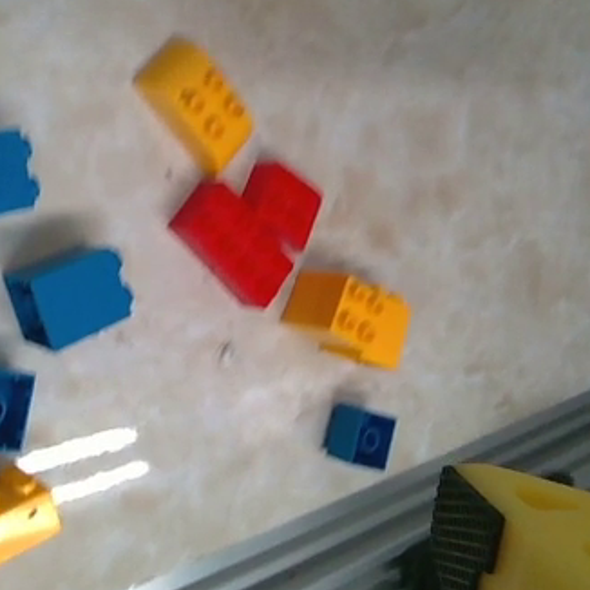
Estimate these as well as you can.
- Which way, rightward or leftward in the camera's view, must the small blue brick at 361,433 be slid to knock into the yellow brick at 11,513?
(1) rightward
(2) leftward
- 2
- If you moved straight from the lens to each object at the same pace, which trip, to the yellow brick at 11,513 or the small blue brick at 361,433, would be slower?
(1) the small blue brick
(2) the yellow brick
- 1
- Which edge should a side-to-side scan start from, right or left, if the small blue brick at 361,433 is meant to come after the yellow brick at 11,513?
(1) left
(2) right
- 1
